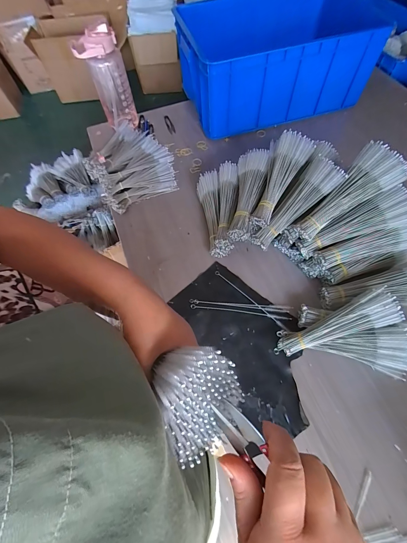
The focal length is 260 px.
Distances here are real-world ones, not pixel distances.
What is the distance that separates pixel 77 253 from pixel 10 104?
2.46 meters

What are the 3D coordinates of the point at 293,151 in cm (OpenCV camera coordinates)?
(21.8, -29.1, 63.6)

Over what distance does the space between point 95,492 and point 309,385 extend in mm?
535

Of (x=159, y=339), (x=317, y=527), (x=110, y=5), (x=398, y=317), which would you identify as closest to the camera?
(x=317, y=527)

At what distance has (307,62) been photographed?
0.80 meters

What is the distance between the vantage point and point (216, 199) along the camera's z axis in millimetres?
714

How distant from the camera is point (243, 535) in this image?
0.18m

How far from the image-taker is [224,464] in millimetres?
192

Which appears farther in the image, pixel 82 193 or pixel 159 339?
pixel 82 193

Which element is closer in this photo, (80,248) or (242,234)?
(80,248)

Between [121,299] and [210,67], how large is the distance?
779mm

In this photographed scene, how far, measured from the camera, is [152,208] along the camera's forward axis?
0.80m

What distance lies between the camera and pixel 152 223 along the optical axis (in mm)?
767

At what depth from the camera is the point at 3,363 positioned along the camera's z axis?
0.15 metres

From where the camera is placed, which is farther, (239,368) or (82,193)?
(82,193)

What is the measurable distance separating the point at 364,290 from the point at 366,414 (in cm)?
25.3

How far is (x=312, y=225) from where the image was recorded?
1.911 ft

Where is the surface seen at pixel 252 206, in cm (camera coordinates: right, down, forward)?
(11.9, -15.7, 63.6)

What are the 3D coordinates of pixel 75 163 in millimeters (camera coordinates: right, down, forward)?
(-577, -486, 1185)

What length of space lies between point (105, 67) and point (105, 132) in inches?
8.51

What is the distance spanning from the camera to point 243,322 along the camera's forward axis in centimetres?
61.7

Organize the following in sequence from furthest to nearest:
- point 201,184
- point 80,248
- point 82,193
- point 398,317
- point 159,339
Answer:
point 82,193
point 201,184
point 398,317
point 80,248
point 159,339

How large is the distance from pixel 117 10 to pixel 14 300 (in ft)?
9.27
